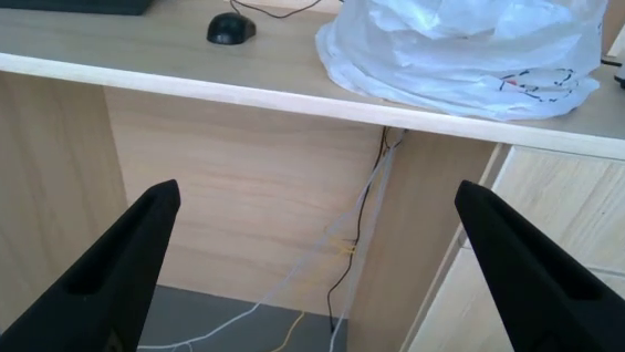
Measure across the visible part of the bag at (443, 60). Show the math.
True size ≈ 25.3 cm
Edges: (321, 60), (600, 60)
Size in pixels = 600 − 321 = 279 px
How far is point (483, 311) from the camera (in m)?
0.465
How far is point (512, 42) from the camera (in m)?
0.280
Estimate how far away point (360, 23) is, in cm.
32.0
